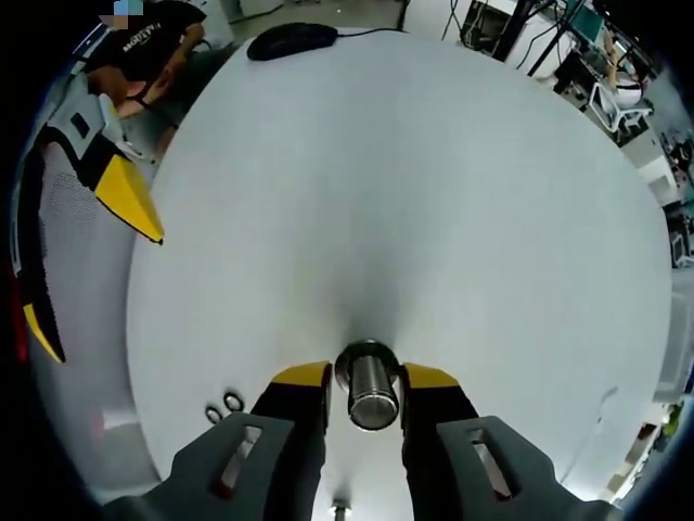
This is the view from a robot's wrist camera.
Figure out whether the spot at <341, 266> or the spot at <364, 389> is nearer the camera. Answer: the spot at <364, 389>
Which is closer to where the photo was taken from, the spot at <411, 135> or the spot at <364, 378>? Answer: the spot at <364, 378>
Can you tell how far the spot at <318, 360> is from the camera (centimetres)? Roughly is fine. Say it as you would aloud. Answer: thirteen centimetres
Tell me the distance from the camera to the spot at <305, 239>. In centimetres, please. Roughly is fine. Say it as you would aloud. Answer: fourteen centimetres
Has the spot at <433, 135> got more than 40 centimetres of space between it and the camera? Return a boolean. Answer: false
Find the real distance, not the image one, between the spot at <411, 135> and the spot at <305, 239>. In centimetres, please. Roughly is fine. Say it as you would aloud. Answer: eleven centimetres
